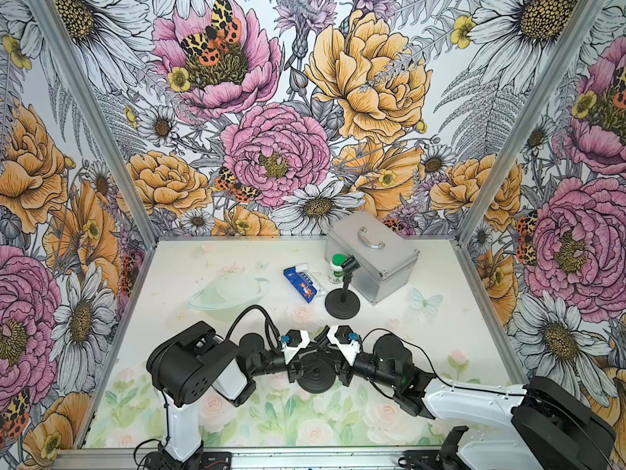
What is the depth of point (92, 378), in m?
0.92
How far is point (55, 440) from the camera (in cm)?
77.1
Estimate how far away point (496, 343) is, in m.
0.98
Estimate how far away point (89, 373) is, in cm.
89.6
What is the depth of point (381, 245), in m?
0.99
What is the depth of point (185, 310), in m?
1.05
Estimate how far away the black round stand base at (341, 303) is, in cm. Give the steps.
True size ≈ 11.2 cm
Edges: (323, 303), (359, 303)
Size in the image = 359 - 323 = 36 px
Focal length ≈ 330 px
Distance = focal length · true size / size in the image = 330 · 11.2 / 36 = 102.7 cm
